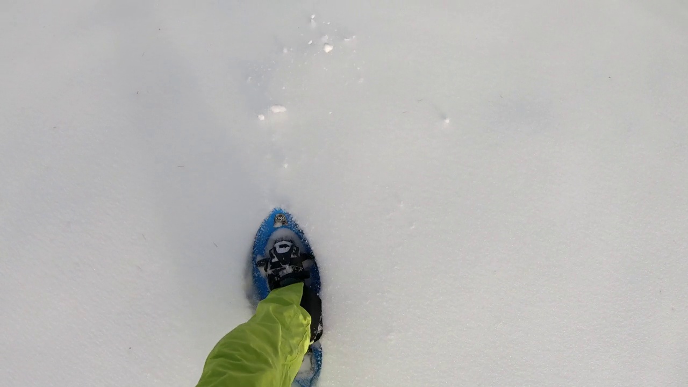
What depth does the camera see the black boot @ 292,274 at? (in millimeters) Close to 1239 millimeters.
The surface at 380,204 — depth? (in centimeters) Its depth is about 126.7 centimeters.
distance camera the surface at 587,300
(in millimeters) Maybe 1262 millimeters.
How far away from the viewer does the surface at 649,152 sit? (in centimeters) Depth: 130.9 centimeters.
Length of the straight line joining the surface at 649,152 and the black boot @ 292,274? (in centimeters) 110.6 centimeters or so.
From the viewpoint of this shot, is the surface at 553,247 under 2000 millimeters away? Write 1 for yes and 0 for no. 1
